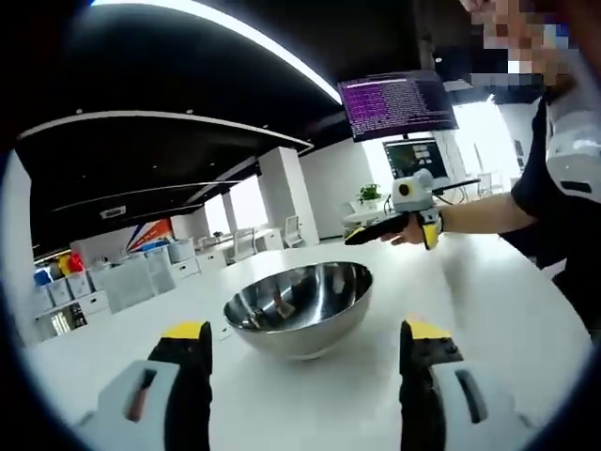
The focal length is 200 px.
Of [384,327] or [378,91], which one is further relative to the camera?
[378,91]

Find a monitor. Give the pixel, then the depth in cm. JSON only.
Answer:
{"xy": [397, 94], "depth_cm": 75.3}

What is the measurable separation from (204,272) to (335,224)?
11.915ft

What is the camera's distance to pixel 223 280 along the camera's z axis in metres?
0.77

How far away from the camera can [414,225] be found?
1.158 ft

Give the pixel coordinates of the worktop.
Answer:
(507,310)

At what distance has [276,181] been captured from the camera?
14.559 ft

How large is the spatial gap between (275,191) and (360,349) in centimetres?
447.7

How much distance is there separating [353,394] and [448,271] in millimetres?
323

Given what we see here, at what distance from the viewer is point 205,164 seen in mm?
4006

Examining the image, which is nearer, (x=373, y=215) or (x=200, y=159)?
(x=373, y=215)

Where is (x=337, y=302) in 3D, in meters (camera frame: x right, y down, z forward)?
(0.045, 0.108, 0.277)

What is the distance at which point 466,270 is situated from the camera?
0.996 feet

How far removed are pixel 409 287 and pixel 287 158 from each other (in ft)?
14.71

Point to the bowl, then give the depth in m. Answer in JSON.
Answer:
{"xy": [299, 319], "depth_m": 0.276}

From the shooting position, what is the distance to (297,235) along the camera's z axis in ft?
12.36

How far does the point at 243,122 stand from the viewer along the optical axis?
9.697 ft

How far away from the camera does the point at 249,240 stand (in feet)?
8.60

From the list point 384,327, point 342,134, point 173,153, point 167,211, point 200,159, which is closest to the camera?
point 384,327

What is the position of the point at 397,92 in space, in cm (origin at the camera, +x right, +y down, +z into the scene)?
(45.6, -68.6, 75.0)
